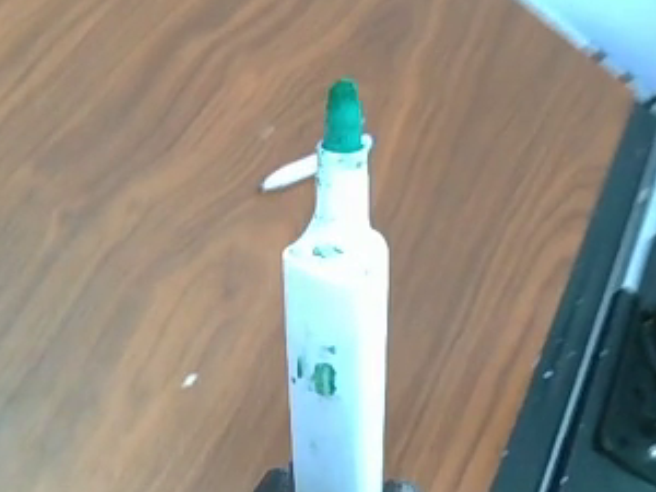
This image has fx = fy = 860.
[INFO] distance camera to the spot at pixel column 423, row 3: 24.7 inches.
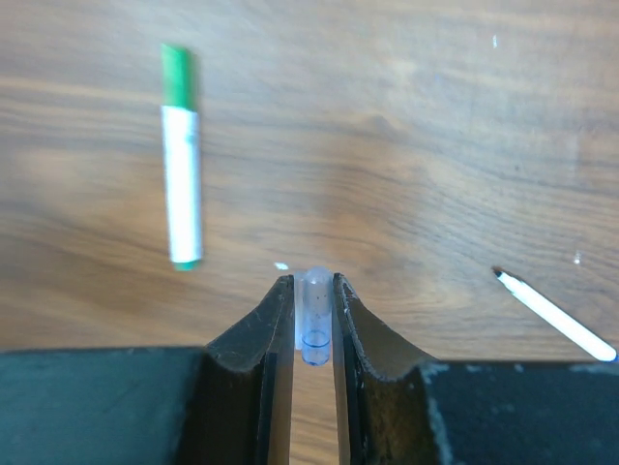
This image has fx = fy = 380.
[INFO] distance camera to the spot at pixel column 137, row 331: 10.2 inches.
